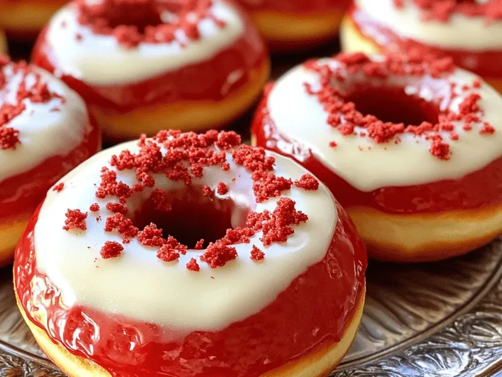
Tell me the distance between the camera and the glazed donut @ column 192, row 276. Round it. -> 29 centimeters
